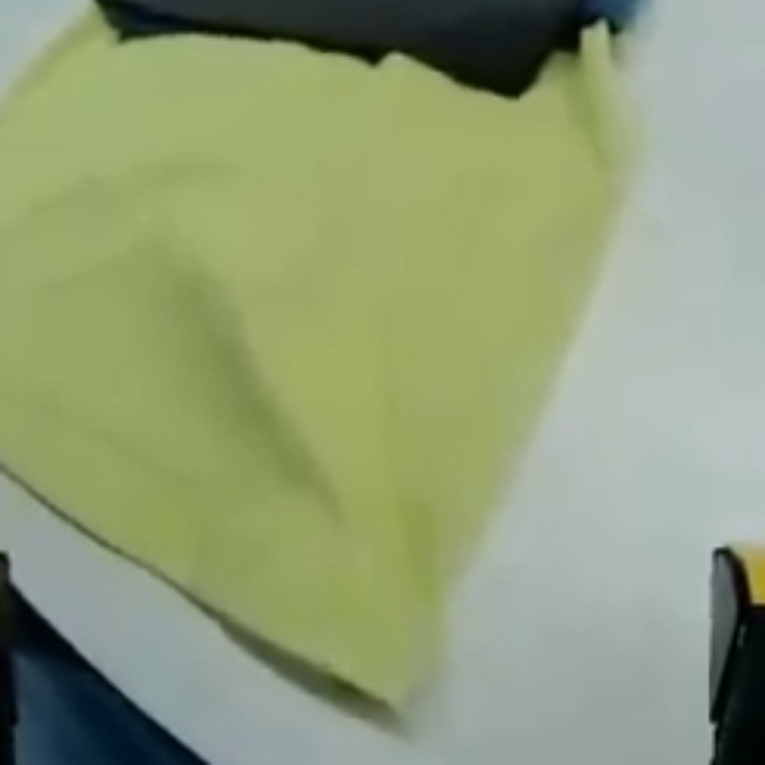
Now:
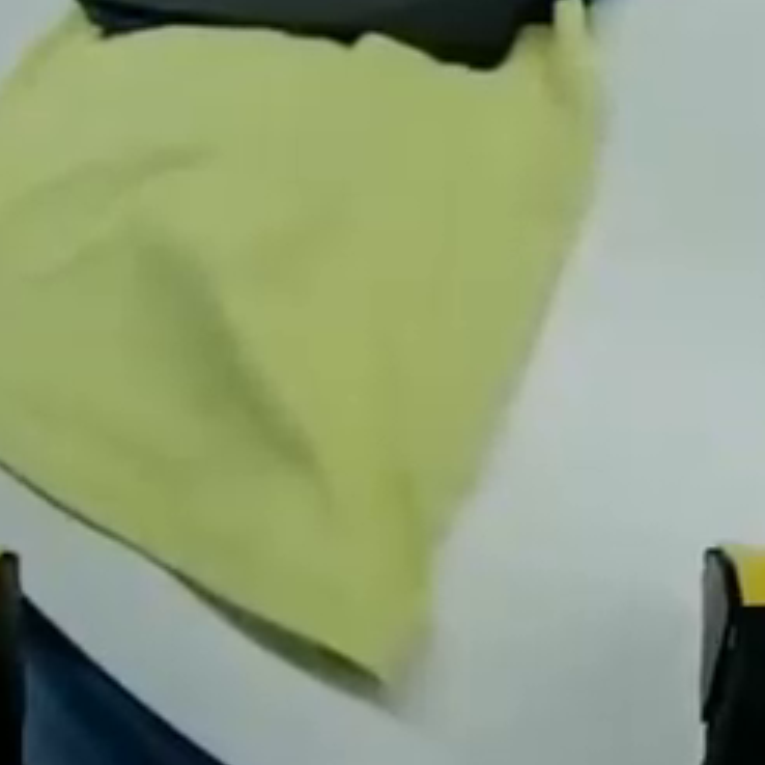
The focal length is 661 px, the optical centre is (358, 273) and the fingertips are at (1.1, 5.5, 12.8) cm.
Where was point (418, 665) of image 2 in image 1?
[429, 692]
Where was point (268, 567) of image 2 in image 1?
[280, 590]
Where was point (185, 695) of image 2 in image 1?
[191, 710]
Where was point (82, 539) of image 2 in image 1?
[91, 553]
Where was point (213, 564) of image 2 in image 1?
[223, 585]
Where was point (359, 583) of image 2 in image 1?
[371, 610]
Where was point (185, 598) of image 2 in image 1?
[195, 618]
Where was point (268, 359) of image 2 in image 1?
[283, 378]
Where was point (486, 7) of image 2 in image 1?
[512, 32]
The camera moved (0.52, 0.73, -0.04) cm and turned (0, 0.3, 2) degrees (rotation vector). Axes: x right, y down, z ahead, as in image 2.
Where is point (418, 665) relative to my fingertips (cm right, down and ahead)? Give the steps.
In image 1: (429, 692)
Lens distortion: too large to triangulate
Depth ≈ 13.3 cm
Right of the camera ≈ 1.4 cm
Down from the camera ≈ 9.1 cm
From the fingertips = (right, down, depth) - fingertips = (1.4, 9.1, 13.3) - (1.1, 5.5, 12.8) = (0.3, 3.6, 0.5) cm
Between the fingers? no
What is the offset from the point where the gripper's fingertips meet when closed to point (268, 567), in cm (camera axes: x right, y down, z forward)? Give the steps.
In image 1: (280, 590)
Lens distortion: too large to triangulate
Depth ≈ 15.2 cm
Right of the camera ≈ -2.2 cm
Down from the camera ≈ 7.3 cm
From the fingertips = (right, down, depth) - fingertips = (-2.2, 7.3, 15.2) - (1.1, 5.5, 12.8) = (-3.3, 1.8, 2.4) cm
Between the fingers? no
